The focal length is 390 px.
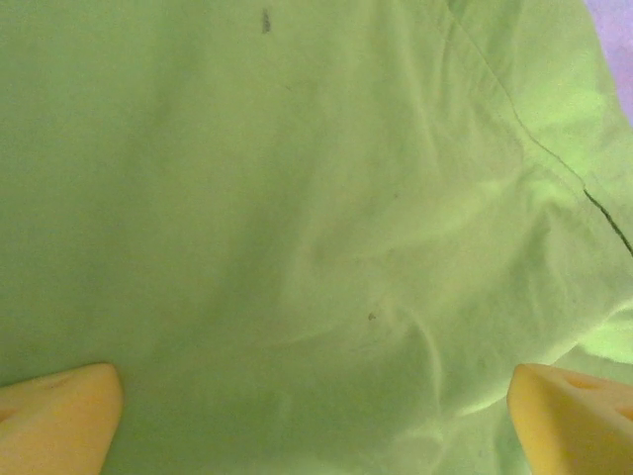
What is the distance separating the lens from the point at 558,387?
7.7cm

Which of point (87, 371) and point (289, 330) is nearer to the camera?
point (87, 371)

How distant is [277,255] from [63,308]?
0.058 meters

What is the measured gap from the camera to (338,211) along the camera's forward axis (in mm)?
133

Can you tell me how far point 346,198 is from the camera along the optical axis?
135mm

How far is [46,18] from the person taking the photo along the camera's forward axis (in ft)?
0.275

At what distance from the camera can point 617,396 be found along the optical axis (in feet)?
0.240

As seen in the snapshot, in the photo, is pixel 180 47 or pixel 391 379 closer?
pixel 180 47

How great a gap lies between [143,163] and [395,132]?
9.1 centimetres

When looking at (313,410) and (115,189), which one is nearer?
(115,189)

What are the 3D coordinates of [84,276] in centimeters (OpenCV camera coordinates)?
(-5.3, 0.9, 9.1)

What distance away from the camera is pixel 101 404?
0.086 meters

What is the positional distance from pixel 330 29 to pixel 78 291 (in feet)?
0.360

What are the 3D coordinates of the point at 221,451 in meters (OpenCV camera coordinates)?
(-0.025, 0.058, 0.106)

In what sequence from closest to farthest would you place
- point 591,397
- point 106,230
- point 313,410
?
point 591,397, point 106,230, point 313,410

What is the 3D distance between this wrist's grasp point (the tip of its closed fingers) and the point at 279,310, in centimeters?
3.2

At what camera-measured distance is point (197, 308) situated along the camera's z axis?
0.353 feet

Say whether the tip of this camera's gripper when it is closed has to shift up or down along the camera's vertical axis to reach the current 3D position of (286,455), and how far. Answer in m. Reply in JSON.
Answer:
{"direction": "down", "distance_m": 0.027}

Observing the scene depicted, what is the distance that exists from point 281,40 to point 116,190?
0.067 meters

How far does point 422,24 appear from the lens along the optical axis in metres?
0.153

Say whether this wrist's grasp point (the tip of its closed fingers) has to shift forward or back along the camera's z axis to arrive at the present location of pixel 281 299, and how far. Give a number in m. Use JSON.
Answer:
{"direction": "forward", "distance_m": 0.025}

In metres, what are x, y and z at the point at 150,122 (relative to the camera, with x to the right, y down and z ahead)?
(-0.040, -0.029, 0.098)

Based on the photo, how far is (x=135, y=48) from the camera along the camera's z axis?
0.095 metres

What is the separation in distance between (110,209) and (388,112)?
0.331ft

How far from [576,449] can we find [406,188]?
9.4 cm

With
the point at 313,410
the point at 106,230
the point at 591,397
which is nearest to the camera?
the point at 591,397

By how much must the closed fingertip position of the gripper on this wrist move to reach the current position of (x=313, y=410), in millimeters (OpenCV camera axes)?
(0, 17, 25)
